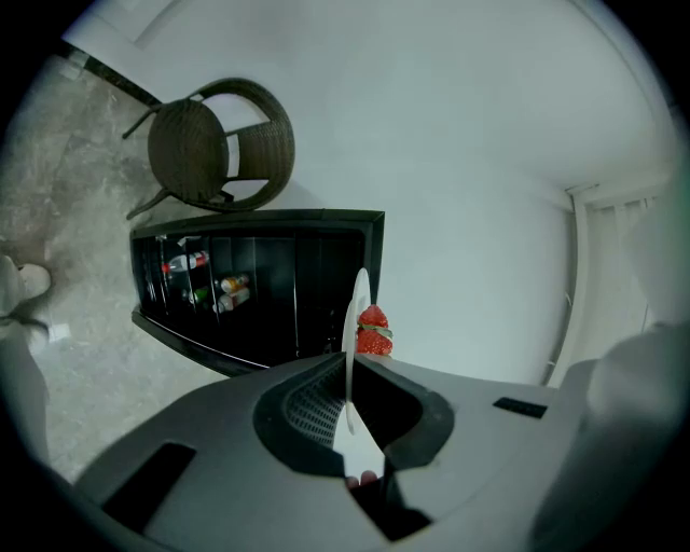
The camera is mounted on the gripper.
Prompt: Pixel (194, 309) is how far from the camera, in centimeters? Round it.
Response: The depth is 56 centimeters.

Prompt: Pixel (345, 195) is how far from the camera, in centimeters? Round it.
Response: The depth is 82 centimeters.

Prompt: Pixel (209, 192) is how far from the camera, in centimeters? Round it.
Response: The depth is 53 centimeters.

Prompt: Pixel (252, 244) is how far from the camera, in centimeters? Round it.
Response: The depth is 60 centimeters.

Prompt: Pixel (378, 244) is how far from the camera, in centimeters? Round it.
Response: The depth is 29 centimeters.

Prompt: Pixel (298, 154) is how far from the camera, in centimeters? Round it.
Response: The depth is 80 centimeters.

